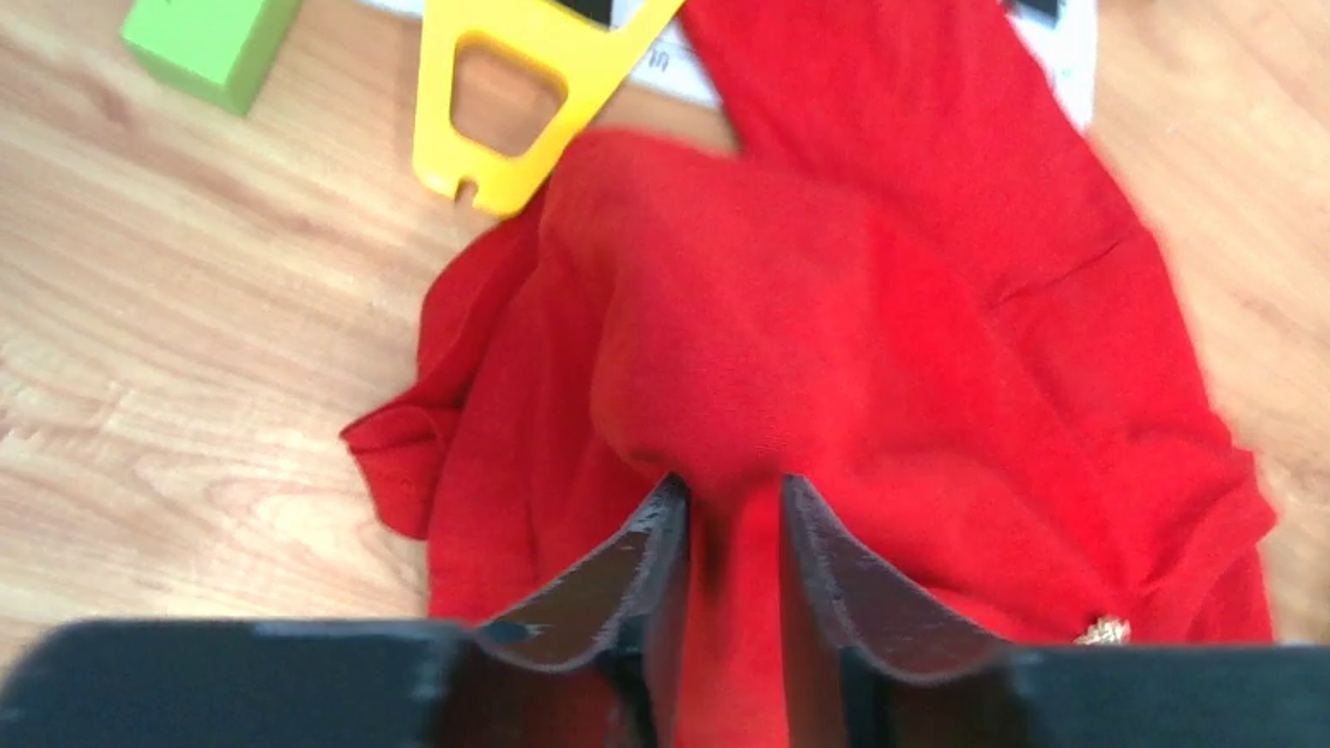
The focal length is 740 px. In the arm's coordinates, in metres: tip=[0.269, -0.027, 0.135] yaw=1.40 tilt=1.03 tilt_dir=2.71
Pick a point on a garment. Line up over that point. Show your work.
Garment: at (972, 345)
Going straight down, the gripper lands at: (720, 489)
Error right in the picture ≈ 0.155 m
Error up in the picture ≈ 0.058 m
Picture right, in the arm's axes = (cos(yaw), sin(yaw)) = (cos(1.40), sin(1.40)) = (0.170, 0.985)
Picture up, in the arm's axes = (-sin(yaw), cos(yaw)) = (-0.985, 0.170)
Move = error right * picture right + error up * picture up = 0.155 * (0.170, 0.985) + 0.058 * (-0.985, 0.170) = (-0.031, 0.163) m
Target = tip + move = (0.269, -0.027) + (-0.031, 0.163) = (0.238, 0.136) m
Length of the move = sqrt((-0.031)^2 + 0.163^2) = 0.166 m
Lined up before moving (within 0.02 m)? 0.166 >= 0.02, so no
